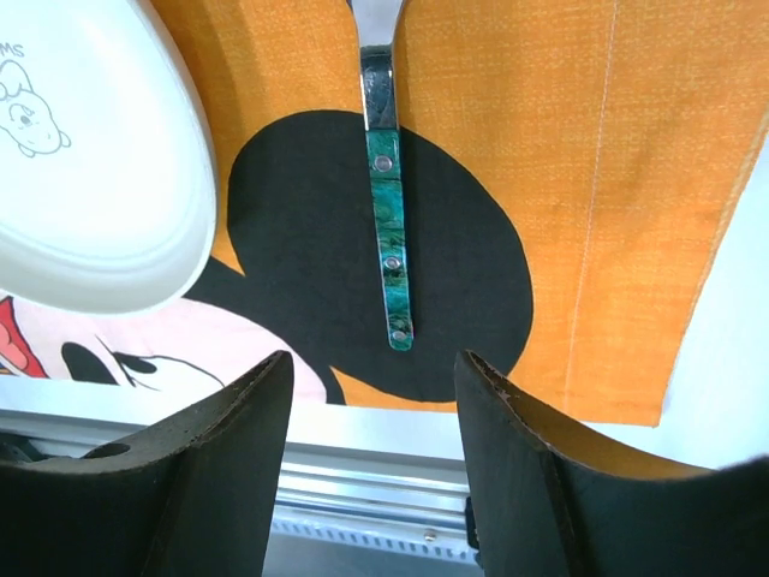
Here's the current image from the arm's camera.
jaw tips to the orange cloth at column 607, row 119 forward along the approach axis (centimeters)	6.0
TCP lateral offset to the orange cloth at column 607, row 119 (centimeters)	right by 7.7
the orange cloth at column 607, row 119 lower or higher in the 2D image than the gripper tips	higher
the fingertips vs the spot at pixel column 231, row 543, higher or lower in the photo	higher
